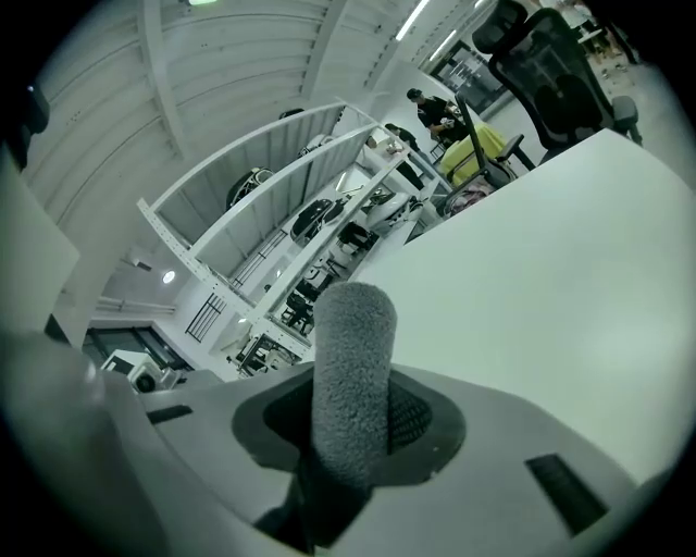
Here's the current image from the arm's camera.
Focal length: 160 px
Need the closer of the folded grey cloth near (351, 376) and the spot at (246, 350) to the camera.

The folded grey cloth near (351, 376) and the spot at (246, 350) differ in depth, and the closer of them is the folded grey cloth near (351, 376).

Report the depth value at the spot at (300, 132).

From the lens, the spot at (300, 132) is about 117.1 cm away.

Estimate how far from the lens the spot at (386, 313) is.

The range from the camera to the spot at (386, 313) is 7.9 cm.

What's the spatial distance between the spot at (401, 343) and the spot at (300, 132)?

Straight-line distance, the spot at (401, 343) to the spot at (300, 132): 179.6 cm.

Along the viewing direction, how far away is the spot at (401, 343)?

The camera sees the spot at (401, 343) at a depth of 22.0 cm.

